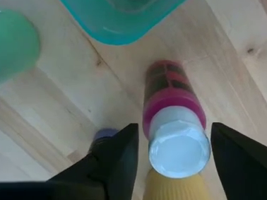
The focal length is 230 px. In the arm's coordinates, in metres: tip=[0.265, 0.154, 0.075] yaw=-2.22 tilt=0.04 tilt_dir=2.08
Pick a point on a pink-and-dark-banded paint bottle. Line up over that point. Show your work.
Pink-and-dark-banded paint bottle: at (173, 107)
Where the gripper would land: (180, 133)
Offset right in the image ≈ -0.003 m
Offset up in the image ≈ 0.010 m
Image right, in the arm's axes = (cos(yaw), sin(yaw)) = (cos(-2.22), sin(-2.22)) = (-0.605, -0.797)
Image up, in the arm's axes = (-sin(yaw), cos(yaw)) = (0.797, -0.605)
Move = offset right × image right + offset up × image up = -0.003 × (-0.605, -0.797) + 0.010 × (0.797, -0.605) = (0.010, -0.004) m
New position = tip + move = (0.265, 0.154) + (0.010, -0.004) = (0.275, 0.150) m
Distance to move = √(0.010² + (-0.004)²) = 0.011 m
Lined up to begin with (within 0.02 m)? 0.011 < 0.02, so yes
